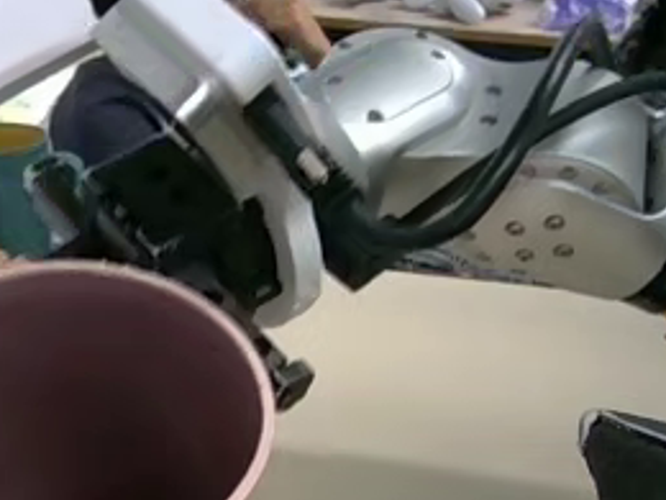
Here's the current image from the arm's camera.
> What is the distance between the camera and the spot at pixel (298, 185)? Round it. Say it as you would aloud.
twelve inches
> Which sits closer to the camera, the spot at pixel (101, 316) or the spot at pixel (129, 244), in this frame?
the spot at pixel (101, 316)
> Tell me how far into the scene the spot at pixel (219, 93) sits, measured from the camera. Round it. Say it as you would aloud.
eleven inches
> How far is the spot at pixel (152, 270) from where the picture was taken? Round it. Say it as you would aloud.
twelve inches
> How much is the distance from the spot at pixel (152, 270) to the spot at pixel (101, 316)? Round it. Say it as you would aloud.
two inches
> Quick check: how far is the spot at pixel (298, 185) from the spot at pixel (206, 152)? Round it. Say it as you would aloud.
one inch
> How far from the camera would you say the spot at pixel (562, 75) is? Round it. Say it as you would aloud.
thirteen inches
> how far away is the spot at pixel (219, 93) from the spot at pixel (129, 244)
Round it. Say it as you would aloud.
two inches
